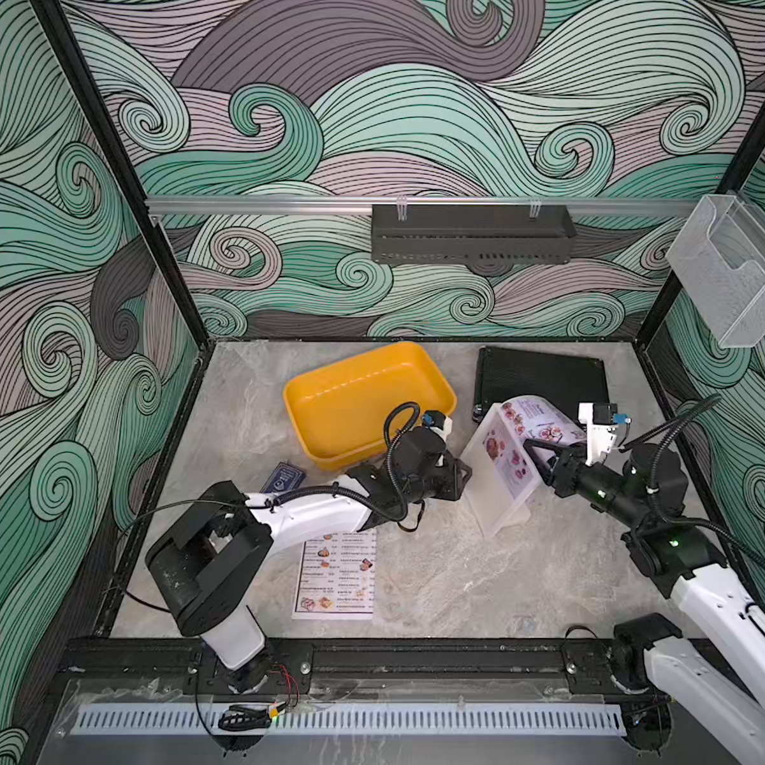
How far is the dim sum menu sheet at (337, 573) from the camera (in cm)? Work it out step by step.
Opposite edges: (298, 573), (376, 573)
True size ≈ 14.4 cm
Size in pixels = 376 − 298 = 78 px
Focal length ≈ 460 px
Depth = focal length × true size / size in pixels = 460 × 14.4 / 78 = 84.9 cm
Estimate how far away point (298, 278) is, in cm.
114.4
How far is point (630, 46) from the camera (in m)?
0.78
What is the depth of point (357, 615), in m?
0.81
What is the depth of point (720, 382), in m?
0.99
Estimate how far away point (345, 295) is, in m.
1.18
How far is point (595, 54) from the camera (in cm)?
78.6
